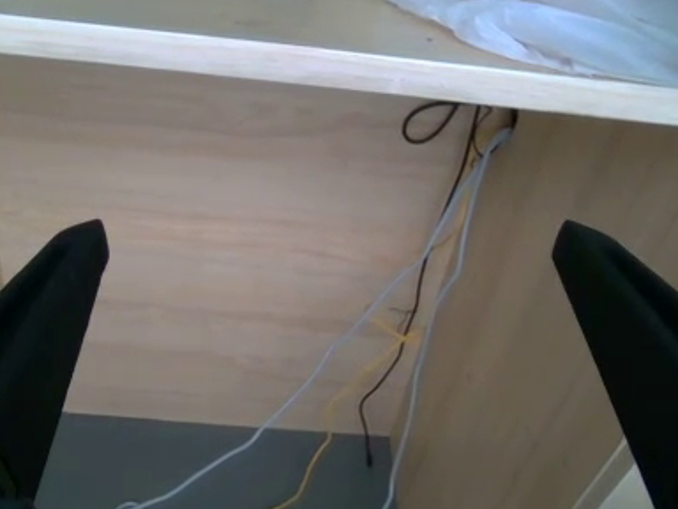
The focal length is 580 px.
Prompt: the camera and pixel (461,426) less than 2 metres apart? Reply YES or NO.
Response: YES.

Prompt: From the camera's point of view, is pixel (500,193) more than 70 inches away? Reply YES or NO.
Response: NO.

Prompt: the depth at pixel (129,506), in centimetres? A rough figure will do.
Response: Somewhere near 101 centimetres.

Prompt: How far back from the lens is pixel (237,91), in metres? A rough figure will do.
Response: Somewhere near 0.76 metres.

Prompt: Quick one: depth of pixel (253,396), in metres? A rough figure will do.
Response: Pixel (253,396) sits about 1.12 metres away.

